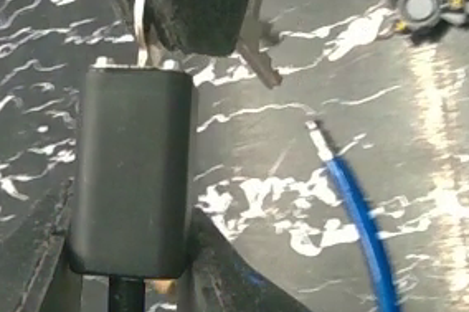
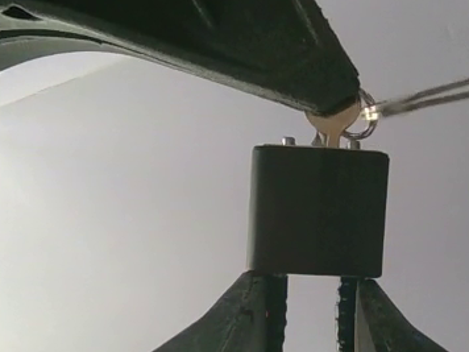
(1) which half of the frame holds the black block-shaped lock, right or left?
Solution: right
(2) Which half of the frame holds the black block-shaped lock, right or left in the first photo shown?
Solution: left
